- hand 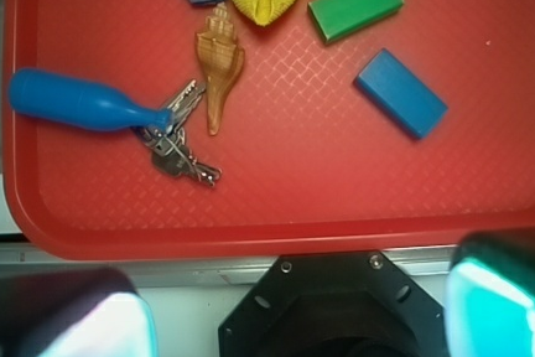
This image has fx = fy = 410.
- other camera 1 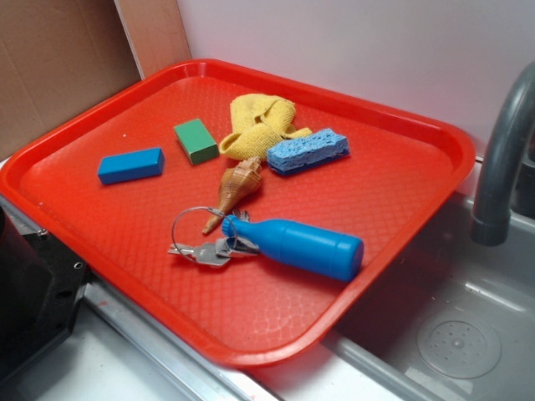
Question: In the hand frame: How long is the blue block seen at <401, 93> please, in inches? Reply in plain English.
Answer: The overall length of the blue block seen at <401, 93> works out to 2.5 inches.

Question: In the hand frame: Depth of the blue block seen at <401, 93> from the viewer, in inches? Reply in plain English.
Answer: The range from the camera to the blue block seen at <401, 93> is 11.0 inches.

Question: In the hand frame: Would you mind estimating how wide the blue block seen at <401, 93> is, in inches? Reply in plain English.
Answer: The width of the blue block seen at <401, 93> is 1.3 inches.

